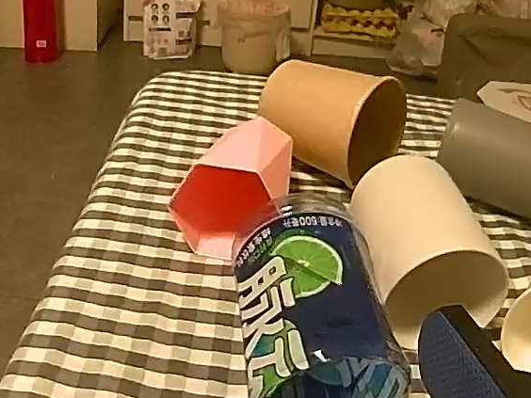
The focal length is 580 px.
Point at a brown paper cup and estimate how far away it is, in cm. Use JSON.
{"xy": [345, 121], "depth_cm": 37.9}
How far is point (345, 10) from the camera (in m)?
2.119
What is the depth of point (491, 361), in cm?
8.3
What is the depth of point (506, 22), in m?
1.155
